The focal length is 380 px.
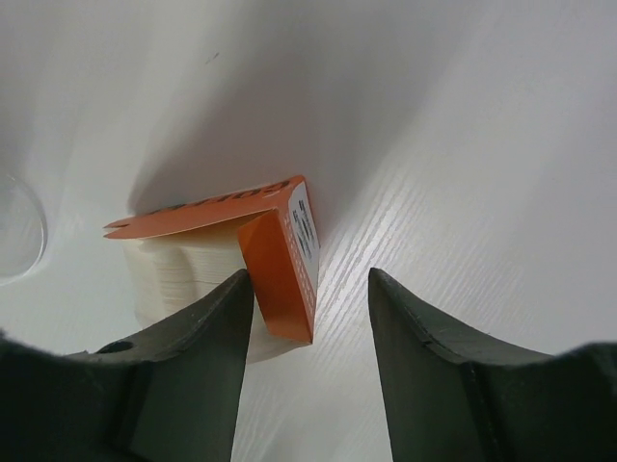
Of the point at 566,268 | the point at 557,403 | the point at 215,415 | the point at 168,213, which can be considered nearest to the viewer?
the point at 557,403

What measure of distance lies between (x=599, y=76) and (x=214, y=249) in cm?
25.5

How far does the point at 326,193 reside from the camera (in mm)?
258

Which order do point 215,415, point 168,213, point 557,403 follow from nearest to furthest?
point 557,403 → point 215,415 → point 168,213

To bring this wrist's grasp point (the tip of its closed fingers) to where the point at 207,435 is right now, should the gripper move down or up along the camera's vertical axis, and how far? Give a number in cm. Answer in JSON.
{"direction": "down", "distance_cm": 2.9}

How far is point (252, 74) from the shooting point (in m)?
0.242

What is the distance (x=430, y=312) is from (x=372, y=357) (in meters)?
0.205

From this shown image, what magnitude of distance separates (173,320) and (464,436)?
69 mm

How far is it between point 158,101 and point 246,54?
66mm

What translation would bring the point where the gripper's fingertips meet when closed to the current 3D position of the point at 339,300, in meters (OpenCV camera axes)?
(0.021, 0.032, 0.127)

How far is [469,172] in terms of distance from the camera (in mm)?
250

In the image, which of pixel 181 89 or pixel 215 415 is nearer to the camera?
pixel 215 415

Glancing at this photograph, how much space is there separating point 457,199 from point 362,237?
69 mm

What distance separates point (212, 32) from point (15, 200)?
186mm

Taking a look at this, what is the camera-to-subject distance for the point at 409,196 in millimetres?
256

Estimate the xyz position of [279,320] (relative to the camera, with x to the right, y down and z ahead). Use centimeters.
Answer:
(-1.3, 3.4, 14.4)

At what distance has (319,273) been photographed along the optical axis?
0.891 ft

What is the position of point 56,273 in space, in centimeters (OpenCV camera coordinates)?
(-19.4, 3.1, 28.2)

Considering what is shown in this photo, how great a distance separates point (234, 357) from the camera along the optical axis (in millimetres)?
111

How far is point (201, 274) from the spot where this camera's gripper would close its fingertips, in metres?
0.047

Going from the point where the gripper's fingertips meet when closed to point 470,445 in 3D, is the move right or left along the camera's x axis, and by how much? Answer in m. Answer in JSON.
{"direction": "right", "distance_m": 0.026}

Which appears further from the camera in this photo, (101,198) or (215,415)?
(101,198)

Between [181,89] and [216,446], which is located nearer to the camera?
[216,446]

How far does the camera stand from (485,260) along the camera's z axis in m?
0.264

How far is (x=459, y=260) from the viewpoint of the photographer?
0.868ft

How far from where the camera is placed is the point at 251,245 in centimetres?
13.7

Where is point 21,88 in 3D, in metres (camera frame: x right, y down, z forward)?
(-0.196, -0.098, 0.251)
